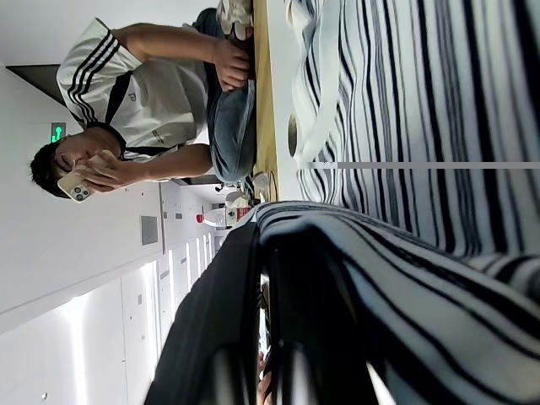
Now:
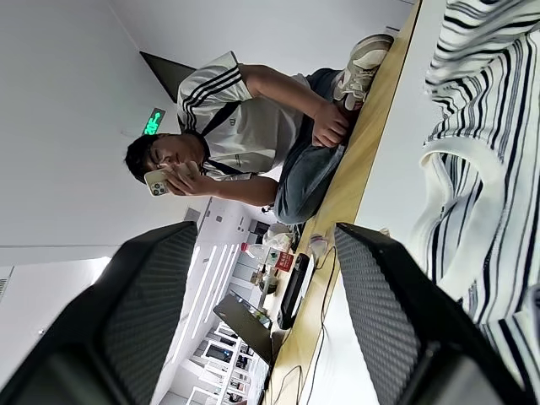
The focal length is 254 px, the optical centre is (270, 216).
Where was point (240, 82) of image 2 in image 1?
[121, 48]
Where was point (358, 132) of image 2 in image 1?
[258, 60]
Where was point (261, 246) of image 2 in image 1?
[215, 211]
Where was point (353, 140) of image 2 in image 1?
[258, 69]
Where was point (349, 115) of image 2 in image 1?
[245, 45]
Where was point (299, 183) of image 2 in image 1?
[226, 135]
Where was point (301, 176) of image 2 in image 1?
[226, 128]
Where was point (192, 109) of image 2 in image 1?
[82, 97]
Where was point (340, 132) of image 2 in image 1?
[243, 66]
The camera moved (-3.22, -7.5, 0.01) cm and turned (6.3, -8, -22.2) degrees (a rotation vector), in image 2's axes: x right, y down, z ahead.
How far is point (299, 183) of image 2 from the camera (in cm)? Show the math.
In image 1: (226, 135)
Lens distortion: small
Without the rotation = (226, 135) rotated by (-6.3, 8, 22.2) degrees = (289, 161)
Shift in y = 161 − 183 = -22 px
Pixels from centre = 161 − 216 = -55 px
Depth = (focal length × move down − pixels from centre × move ahead) / shift = (254 × (-7.5) − (-55) × 0.01) / (-22) = (-1905 − (-0.55)) / (-22) = -1904.45 / (-22) = 86.6 cm
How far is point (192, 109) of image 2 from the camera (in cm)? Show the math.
In image 1: (82, 97)
Lens distortion: small
Without the rotation = (82, 97) rotated by (-6.3, 8, 22.2) degrees = (184, 89)
Shift in y = 89 − 109 = -20 px
Pixels from centre = 89 − 216 = -127 px
Depth = (focal length × move down − pixels from centre × move ahead) / shift = (254 × (-7.5) − (-127) × 0.01) / (-20) = (-1905 − (-1.27)) / (-20) = -1903.73 / (-20) = 95.2 cm
